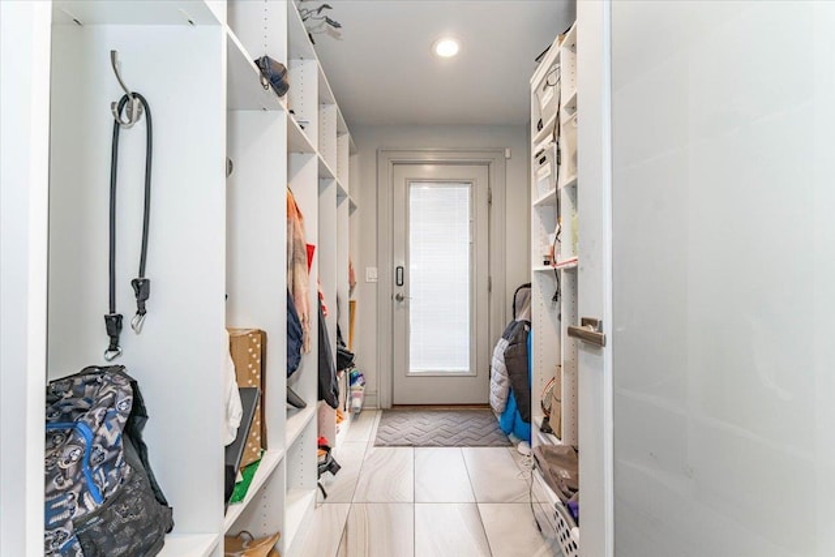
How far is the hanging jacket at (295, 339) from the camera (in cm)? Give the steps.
Endpoints: (288, 289), (288, 378)
True size ~ 32.8 cm
Size in the image = 378 - 289 = 89 px
Focal length ~ 390 px
Distance = focal length * true size / size in the image = 390 * 32.8 / 89 = 143.7 cm
